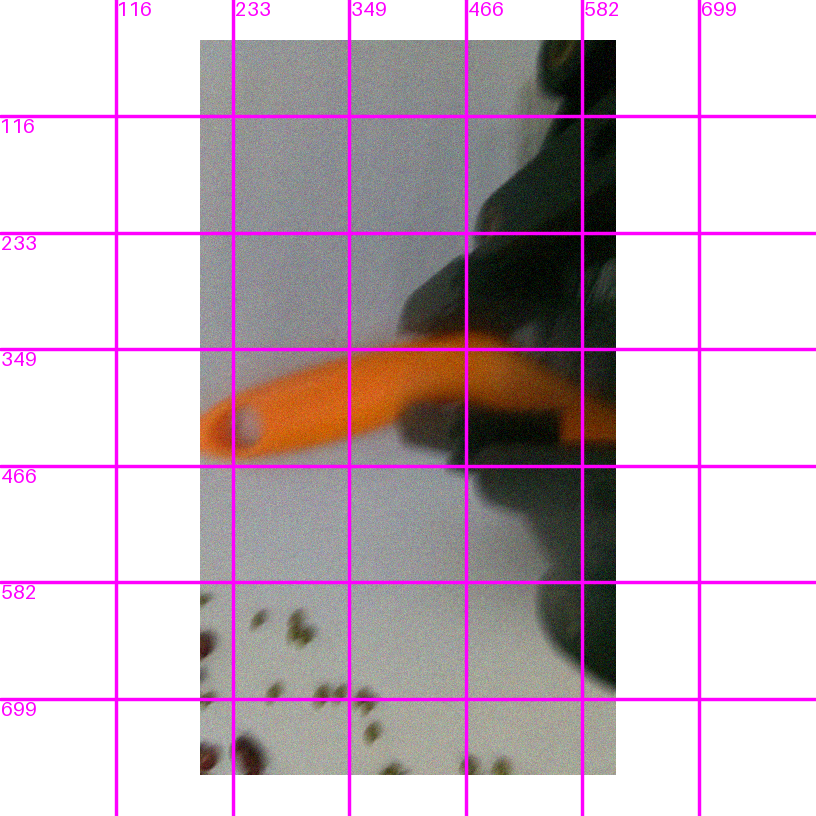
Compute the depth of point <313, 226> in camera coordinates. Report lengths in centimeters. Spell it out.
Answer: Twelve centimetres
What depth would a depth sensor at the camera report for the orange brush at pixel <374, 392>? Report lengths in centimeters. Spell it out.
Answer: Nine centimetres
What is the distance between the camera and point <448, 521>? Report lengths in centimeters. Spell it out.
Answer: Twelve centimetres
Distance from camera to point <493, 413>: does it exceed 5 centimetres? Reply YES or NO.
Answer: YES
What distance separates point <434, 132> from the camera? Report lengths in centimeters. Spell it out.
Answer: Eleven centimetres
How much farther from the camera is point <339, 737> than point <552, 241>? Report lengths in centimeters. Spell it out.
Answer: Eight centimetres
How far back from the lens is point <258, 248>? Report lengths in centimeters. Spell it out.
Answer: Thirteen centimetres
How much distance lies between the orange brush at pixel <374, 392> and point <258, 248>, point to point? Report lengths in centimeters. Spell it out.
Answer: Eight centimetres
